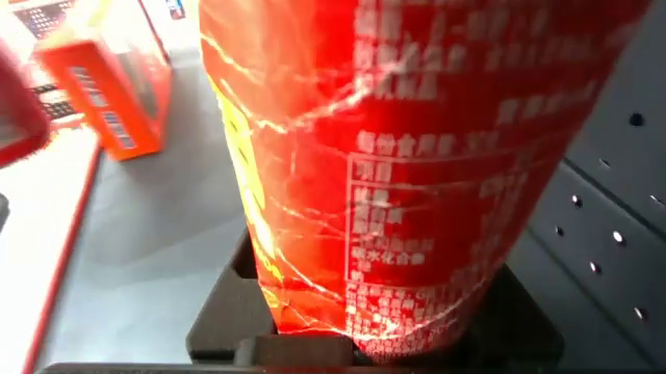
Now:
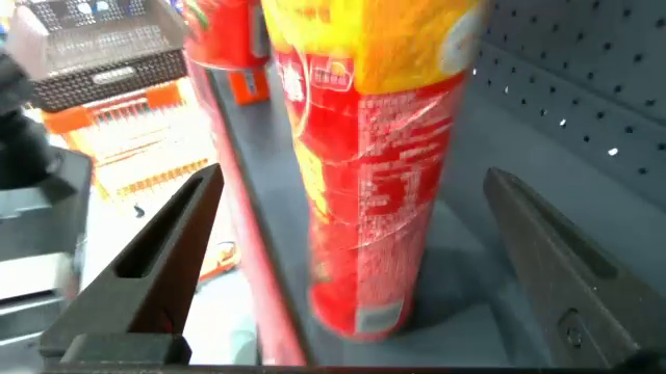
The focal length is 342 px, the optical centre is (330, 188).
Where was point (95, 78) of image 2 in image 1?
[42, 97]
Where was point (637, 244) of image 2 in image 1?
out of view
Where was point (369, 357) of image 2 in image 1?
out of view
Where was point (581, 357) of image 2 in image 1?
on the gripper
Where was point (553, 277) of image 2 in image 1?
on the gripper
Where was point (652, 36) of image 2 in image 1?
out of view
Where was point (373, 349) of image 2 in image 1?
out of view
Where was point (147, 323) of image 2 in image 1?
on the gripper
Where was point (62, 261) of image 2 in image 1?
out of view
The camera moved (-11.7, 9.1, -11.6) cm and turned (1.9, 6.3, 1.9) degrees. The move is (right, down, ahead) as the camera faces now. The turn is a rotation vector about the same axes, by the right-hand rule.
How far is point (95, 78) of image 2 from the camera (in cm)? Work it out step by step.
Match in image 1: (42, 97)
Lens distortion: small
With the camera's turn undone = (42, 97) rotated by (-1.9, -6.3, -1.9) degrees = (-29, 111)
Shift in x = -29 - 95 = -124 px
Pixels from centre = -29 - 330 = -359 px
Depth = (focal length * move right - pixels from centre * move ahead) / shift = (342 * (-11.7) - (-359) * (-11.6)) / (-124) = (-4001.4 - 4164.4) / (-124) = -8165.8 / (-124) = 65.9 cm
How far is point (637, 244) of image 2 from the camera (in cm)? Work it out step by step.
Match in image 1: out of view, so can't triangulate
Estimated depth ~ 25.7 cm
